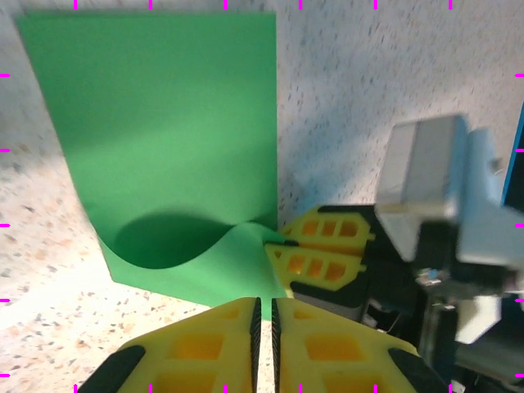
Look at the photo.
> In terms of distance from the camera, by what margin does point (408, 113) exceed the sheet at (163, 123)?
about 12.8 centimetres
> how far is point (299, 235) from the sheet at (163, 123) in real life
about 9.6 centimetres
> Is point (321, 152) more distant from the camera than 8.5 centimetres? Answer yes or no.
yes
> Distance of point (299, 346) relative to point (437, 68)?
about 29.6 centimetres
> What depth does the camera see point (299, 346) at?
about 6.3 centimetres
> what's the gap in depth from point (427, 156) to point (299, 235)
about 8.3 centimetres
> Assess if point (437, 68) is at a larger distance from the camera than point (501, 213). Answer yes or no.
yes
